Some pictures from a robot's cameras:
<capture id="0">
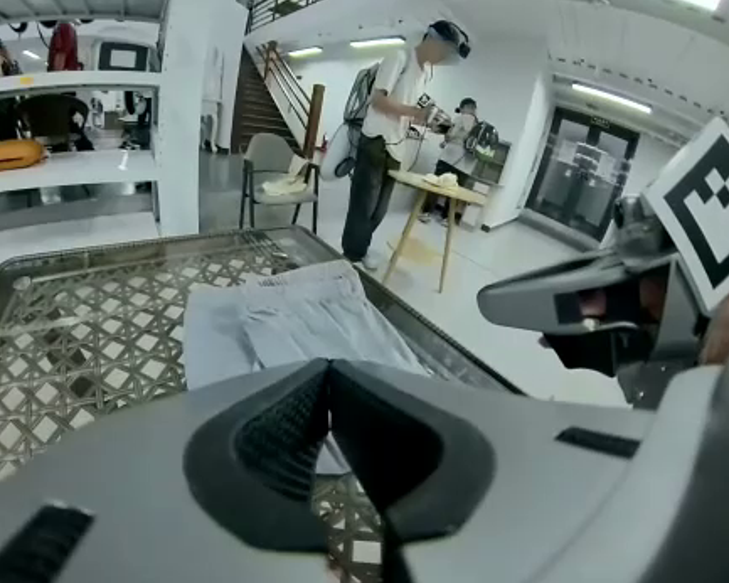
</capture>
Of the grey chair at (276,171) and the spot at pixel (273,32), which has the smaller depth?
That would be the grey chair at (276,171).
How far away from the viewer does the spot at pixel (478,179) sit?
About 10.6 feet.
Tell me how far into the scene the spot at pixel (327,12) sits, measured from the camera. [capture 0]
I'd estimate 8.6 feet.
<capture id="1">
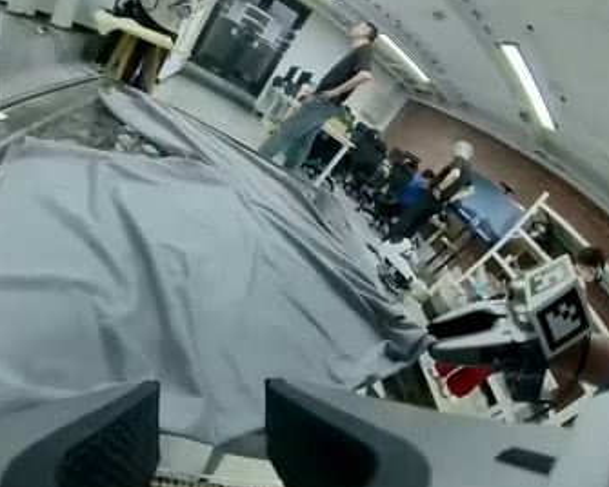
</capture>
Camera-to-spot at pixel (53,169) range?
It's 0.6 feet away.
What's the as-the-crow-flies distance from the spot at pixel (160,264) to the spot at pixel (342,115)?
Best guess: 11.8 feet.
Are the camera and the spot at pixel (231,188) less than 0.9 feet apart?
no
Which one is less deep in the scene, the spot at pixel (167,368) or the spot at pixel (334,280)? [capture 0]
It looks like the spot at pixel (167,368) is nearer.
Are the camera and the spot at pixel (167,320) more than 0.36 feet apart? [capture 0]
yes
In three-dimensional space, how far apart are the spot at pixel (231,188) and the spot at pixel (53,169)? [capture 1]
That's roughly 0.8 feet.
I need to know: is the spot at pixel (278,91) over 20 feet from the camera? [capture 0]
no
